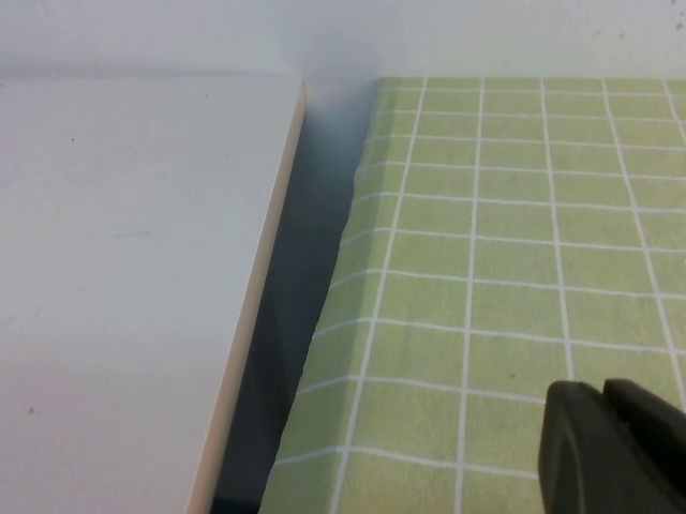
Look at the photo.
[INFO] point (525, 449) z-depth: 28.0 cm.
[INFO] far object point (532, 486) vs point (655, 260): Point (655, 260).
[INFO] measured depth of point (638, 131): 48.3 cm.
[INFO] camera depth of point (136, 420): 30.6 cm.
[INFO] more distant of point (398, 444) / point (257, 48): Point (257, 48).
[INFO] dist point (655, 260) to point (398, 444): 19.3 cm.
